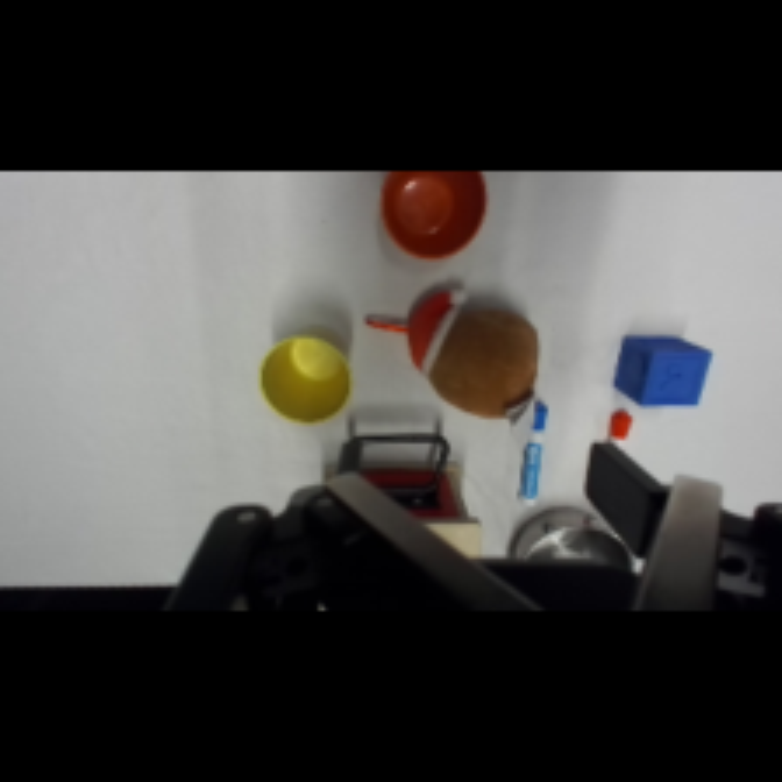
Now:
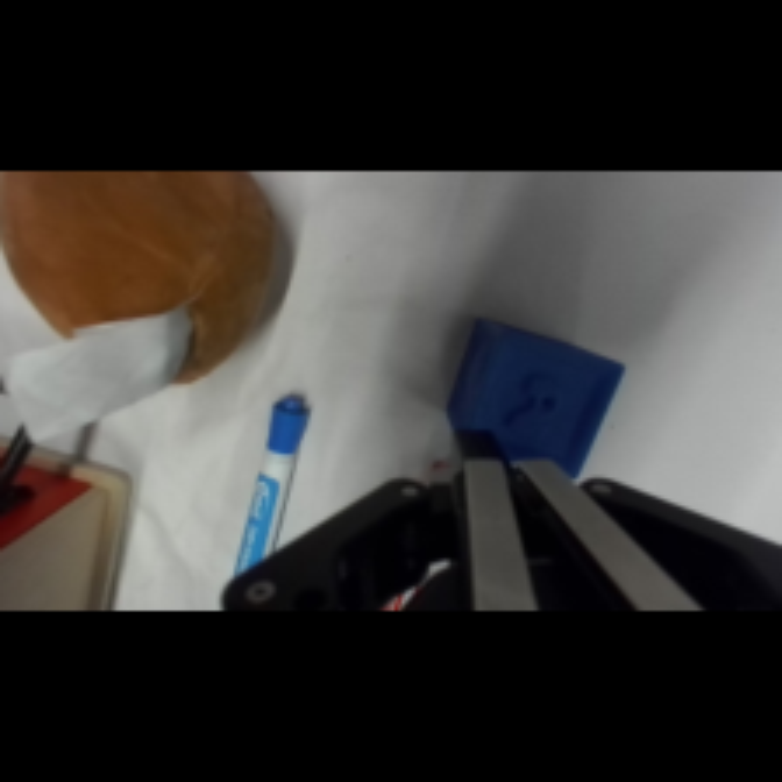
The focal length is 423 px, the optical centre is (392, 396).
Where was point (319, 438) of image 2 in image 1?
[551, 417]
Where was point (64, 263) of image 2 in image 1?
[489, 386]
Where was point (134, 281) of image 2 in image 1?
[516, 384]
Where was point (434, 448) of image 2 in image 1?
[610, 406]
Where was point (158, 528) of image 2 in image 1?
[478, 484]
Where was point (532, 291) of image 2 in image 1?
[645, 318]
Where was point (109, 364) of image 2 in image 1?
[529, 418]
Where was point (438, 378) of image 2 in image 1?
[606, 372]
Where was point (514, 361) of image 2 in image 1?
[661, 364]
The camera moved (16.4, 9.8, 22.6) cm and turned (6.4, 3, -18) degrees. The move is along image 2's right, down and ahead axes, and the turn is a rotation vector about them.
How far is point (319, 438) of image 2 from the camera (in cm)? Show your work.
Same point in image 1: (551, 417)
Lens distortion: small
Corrected for the turn = (551, 417) rotated by (-6.4, -3, 18) degrees = (508, 508)
Disparity in x = 508 - 319 = 189 px
Pixels from centre = 508 - 392 = 116 px
Depth = (focal length * move right - pixels from centre * move ahead) / disparity = (423 * 16.4 - 116 * 22.6) / 189 = (6937.2 - 2621.6) / 189 = 4315.6 / 189 = 22.8 cm
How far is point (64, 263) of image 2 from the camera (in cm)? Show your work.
Same point in image 1: (489, 386)
Lens distortion: small
Corrected for the turn = (489, 386) rotated by (-6.4, -3, 18) degrees = (458, 459)
Disparity in x = 458 - 64 = 394 px
Pixels from centre = 458 - 392 = 66 px
Depth = (focal length * move right - pixels from centre * move ahead) / disparity = (423 * 16.4 - 66 * 22.6) / 394 = (6937.2 - 1491.6) / 394 = 5445.6 / 394 = 13.8 cm
